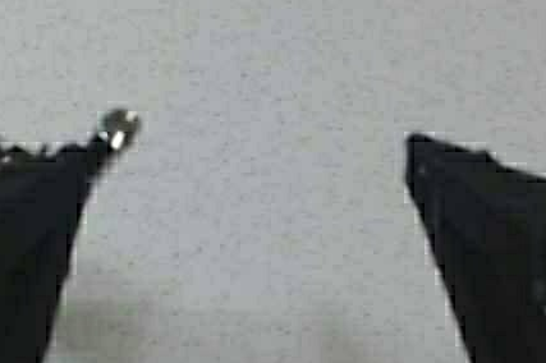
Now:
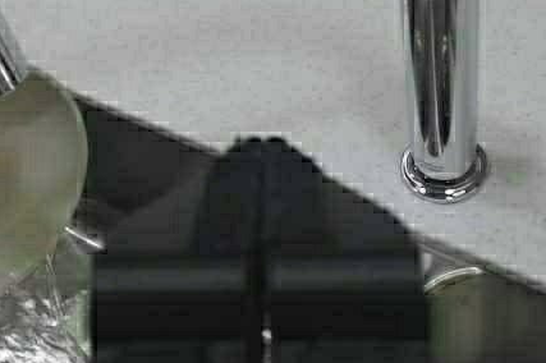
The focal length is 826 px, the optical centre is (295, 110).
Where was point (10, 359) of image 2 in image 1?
out of view
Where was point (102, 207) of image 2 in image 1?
out of view
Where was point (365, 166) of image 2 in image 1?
out of view
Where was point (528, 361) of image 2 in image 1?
out of view
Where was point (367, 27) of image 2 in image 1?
out of view
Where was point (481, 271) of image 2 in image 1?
out of view
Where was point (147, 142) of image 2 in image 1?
out of view
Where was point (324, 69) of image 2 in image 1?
out of view
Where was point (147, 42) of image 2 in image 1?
out of view
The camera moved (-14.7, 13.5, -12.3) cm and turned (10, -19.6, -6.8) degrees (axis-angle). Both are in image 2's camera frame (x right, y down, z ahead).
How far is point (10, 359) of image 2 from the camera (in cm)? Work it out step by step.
Match in image 1: out of view, so can't triangulate
Estimated depth ≈ 62.7 cm
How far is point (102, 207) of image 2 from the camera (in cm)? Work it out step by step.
Match in image 1: out of view, so can't triangulate
Estimated depth ≈ 60.8 cm
